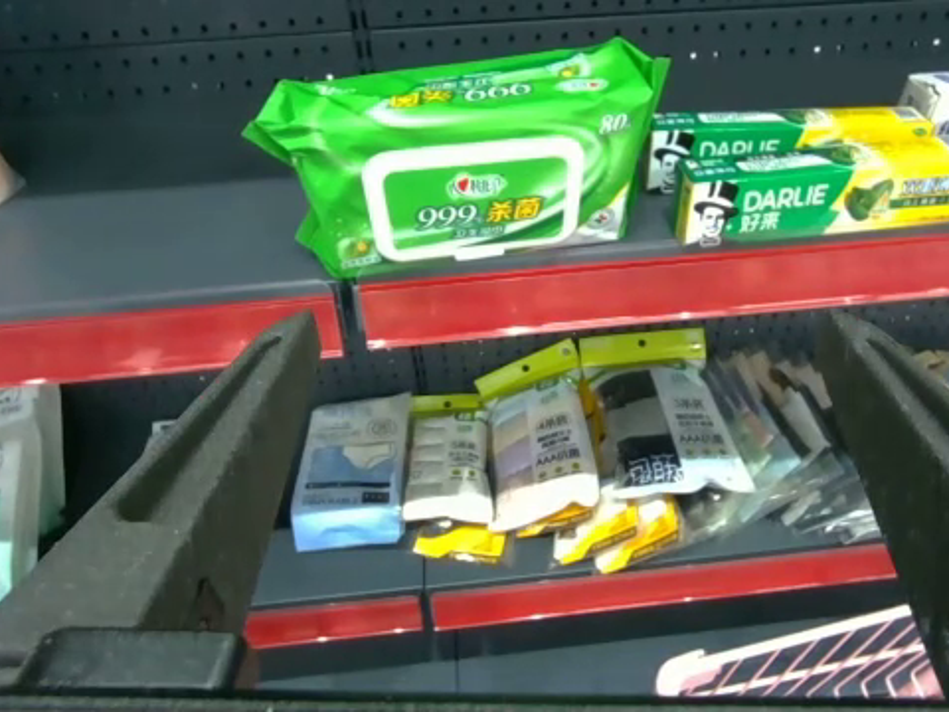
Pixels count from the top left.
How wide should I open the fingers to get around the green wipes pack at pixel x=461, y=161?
About 102 millimetres, judging by the image.
